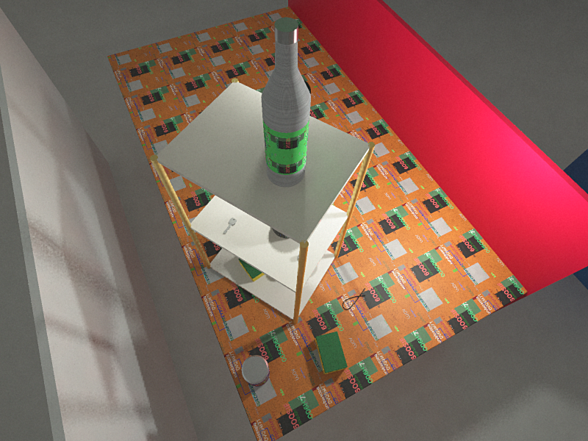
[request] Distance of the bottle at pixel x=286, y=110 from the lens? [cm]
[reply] 51.8
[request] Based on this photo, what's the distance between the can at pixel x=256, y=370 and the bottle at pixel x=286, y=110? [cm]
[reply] 73.6
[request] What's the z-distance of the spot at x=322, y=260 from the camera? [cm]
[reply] 124.1
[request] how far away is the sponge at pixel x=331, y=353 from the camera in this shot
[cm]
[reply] 106.6
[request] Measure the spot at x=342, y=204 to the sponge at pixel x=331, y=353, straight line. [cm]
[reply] 55.3
